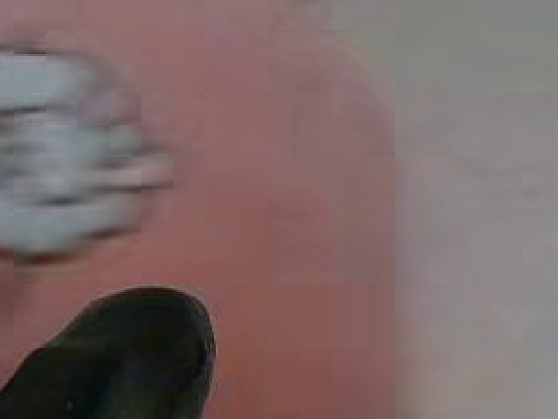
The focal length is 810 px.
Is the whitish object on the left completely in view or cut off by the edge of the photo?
Cut off by the edge
the depth at the point at 155,338? No need to be exact. Spell it out.
nine centimetres
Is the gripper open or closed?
It isn't possible to tell, because the gripper isn't shown clearly enough.
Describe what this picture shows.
A blurry close view of a reddish-pink surface with a rounded corner against a pale grey background, with a blurred whitish object at the left and a dark rounded tip at the lower left.
